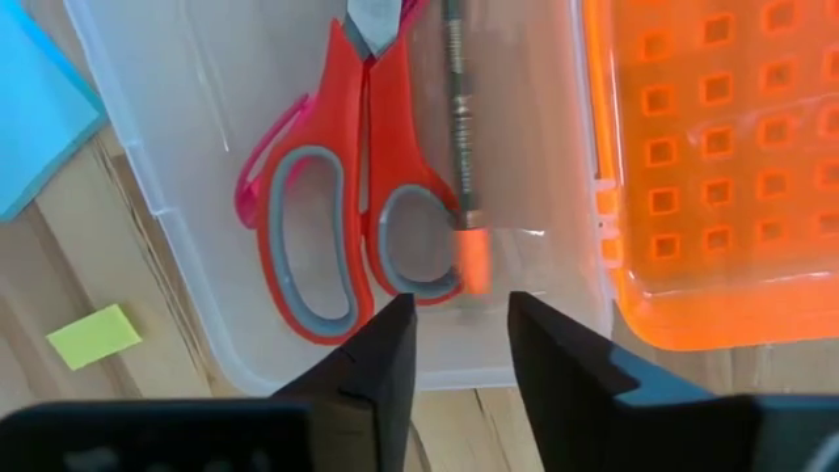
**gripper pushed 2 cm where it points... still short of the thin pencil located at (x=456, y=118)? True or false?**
true

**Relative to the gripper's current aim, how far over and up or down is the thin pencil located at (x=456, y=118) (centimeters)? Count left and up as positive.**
(0.1, 4.4)

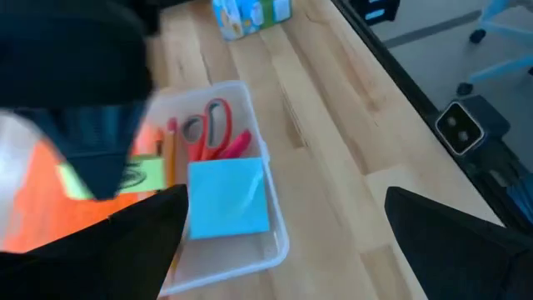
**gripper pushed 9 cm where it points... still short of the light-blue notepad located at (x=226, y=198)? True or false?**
true

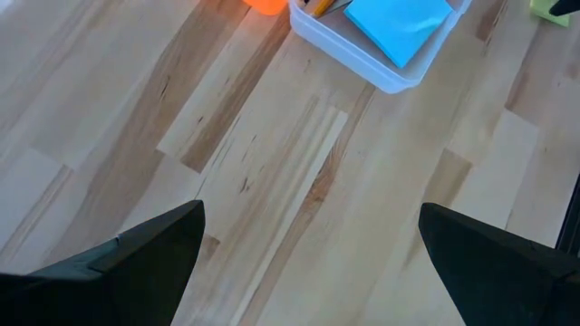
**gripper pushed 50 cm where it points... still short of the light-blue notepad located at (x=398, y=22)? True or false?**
false

